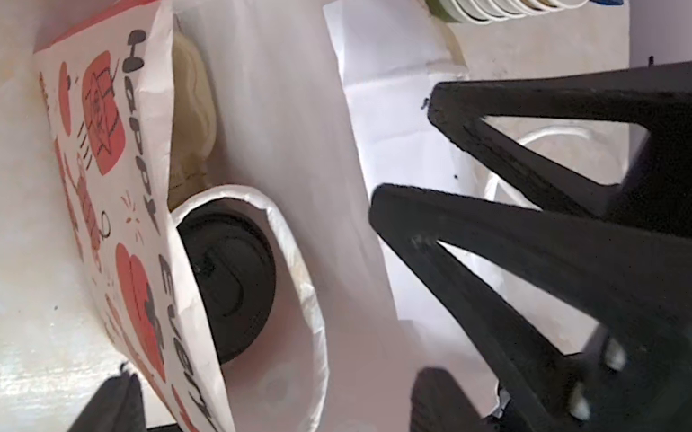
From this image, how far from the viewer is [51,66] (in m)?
0.33

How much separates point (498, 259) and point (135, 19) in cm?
13.9

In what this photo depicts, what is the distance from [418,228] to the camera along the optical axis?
169 millimetres

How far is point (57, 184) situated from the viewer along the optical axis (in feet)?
1.32

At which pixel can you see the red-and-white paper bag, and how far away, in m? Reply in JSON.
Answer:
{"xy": [94, 151], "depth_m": 0.256}

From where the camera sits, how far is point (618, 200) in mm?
202

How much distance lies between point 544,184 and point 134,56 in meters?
0.14

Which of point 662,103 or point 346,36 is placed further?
point 346,36

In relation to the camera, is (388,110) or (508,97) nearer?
(508,97)

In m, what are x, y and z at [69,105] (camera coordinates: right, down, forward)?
(-0.140, -0.052, 0.287)

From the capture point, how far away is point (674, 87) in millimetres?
175

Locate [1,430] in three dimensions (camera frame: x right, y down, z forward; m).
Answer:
(-0.227, 0.128, 0.408)

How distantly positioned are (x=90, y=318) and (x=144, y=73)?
0.959ft

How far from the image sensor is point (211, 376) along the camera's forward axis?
20.7cm

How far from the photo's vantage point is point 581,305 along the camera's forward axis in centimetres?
14.3

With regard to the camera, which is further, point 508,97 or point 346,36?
point 346,36

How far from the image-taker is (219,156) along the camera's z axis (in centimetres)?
44.3
